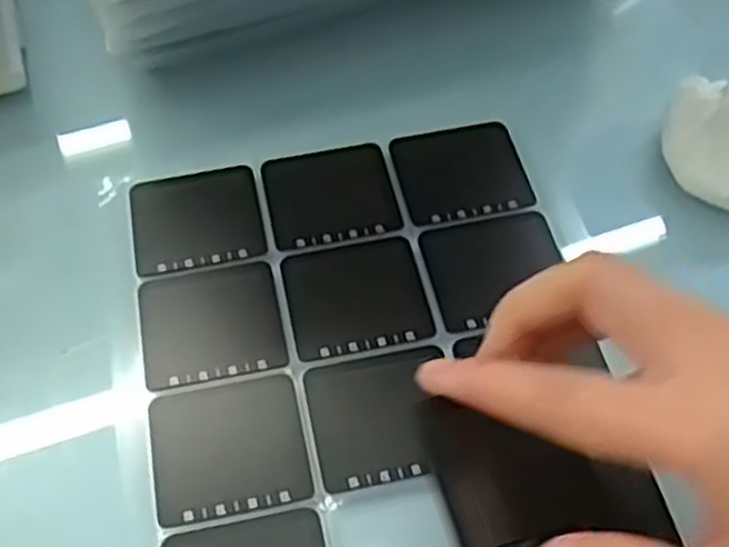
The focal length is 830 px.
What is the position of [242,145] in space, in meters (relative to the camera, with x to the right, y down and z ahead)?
(-0.073, -0.077, 0.491)

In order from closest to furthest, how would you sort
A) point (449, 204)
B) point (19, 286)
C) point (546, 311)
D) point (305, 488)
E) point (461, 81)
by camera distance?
point (546, 311), point (305, 488), point (449, 204), point (19, 286), point (461, 81)

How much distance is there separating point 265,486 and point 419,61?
0.991ft

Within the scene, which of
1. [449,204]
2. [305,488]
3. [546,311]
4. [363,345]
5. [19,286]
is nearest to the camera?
[546,311]

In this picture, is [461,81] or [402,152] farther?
[461,81]

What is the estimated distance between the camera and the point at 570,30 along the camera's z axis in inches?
19.47

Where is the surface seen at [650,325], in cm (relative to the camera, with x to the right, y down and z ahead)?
(7.5, 1.4, 22.2)

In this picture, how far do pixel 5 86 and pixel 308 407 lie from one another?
0.711 ft

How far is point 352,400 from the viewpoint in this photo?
312 mm

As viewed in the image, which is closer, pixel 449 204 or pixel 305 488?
pixel 305 488

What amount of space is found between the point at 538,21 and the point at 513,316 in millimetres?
300

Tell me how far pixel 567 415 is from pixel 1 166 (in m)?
0.330

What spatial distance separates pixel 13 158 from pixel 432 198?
0.739ft

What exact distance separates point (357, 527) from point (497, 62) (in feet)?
1.044

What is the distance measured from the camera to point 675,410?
0.207 meters

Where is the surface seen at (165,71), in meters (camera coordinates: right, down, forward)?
(-0.104, -0.105, 0.426)

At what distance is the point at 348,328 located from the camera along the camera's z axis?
32.8 cm

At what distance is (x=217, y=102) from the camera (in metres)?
0.467

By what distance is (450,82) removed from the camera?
51.0 centimetres

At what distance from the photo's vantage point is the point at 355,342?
0.325 meters

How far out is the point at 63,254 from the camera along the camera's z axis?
460 mm

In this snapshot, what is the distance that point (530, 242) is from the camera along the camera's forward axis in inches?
13.68
